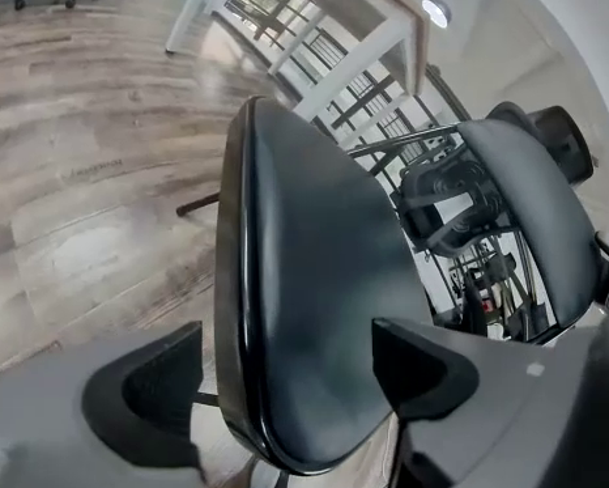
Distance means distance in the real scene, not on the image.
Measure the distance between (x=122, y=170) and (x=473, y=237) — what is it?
1358 millimetres

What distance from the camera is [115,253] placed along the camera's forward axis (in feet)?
1.101

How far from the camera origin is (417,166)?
847mm

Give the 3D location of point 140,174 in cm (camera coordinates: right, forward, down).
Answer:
(-45.6, 42.4, -18.6)

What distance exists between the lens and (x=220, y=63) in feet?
2.994

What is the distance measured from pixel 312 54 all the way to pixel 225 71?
0.924 meters

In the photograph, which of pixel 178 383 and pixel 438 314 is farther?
pixel 438 314

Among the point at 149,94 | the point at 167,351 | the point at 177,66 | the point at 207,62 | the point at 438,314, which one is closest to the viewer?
the point at 167,351

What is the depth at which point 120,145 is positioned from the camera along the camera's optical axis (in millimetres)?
395

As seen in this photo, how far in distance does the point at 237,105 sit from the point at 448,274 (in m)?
2.115

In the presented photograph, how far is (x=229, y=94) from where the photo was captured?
2.753 ft

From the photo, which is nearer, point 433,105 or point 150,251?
point 150,251

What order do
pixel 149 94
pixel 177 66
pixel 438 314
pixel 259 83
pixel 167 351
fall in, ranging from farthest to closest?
pixel 438 314 > pixel 259 83 > pixel 177 66 > pixel 149 94 > pixel 167 351

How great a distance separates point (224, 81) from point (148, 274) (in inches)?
43.95

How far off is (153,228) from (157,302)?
185mm

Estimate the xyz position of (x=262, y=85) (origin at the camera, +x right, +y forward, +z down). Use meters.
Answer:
(-0.298, 1.144, -1.142)

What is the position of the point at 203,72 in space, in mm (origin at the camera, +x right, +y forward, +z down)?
(-546, 761, -927)

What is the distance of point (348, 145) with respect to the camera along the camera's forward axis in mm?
1354

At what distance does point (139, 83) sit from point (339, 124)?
1.444 meters

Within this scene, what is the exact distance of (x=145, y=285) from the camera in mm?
364

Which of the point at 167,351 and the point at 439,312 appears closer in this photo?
the point at 167,351

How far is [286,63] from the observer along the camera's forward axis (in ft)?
4.583

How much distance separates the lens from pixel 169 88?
577 millimetres
